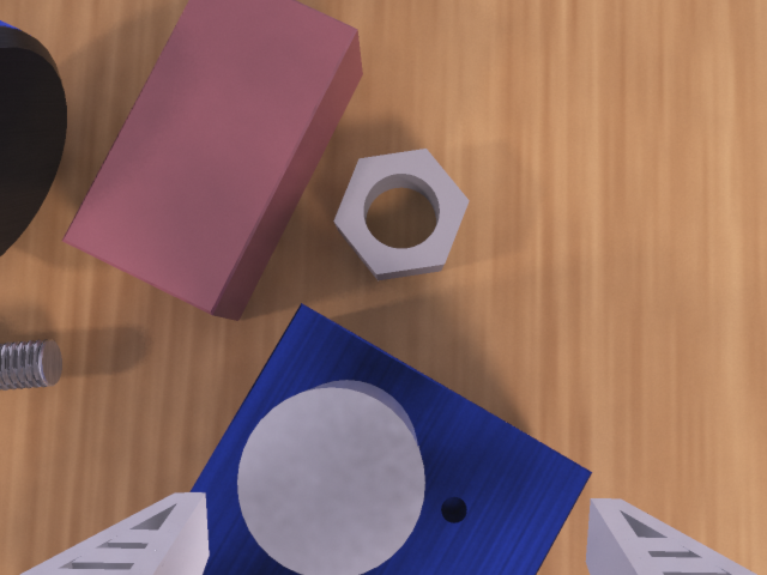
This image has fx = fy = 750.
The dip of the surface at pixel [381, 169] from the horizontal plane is 1 degree.
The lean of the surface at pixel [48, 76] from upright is 0 degrees.
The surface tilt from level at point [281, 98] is 0 degrees.
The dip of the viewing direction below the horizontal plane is 85 degrees.
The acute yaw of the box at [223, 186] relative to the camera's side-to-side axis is 64 degrees.
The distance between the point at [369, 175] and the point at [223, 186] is 2 inches.
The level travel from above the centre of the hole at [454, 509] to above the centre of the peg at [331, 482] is 1 inch.
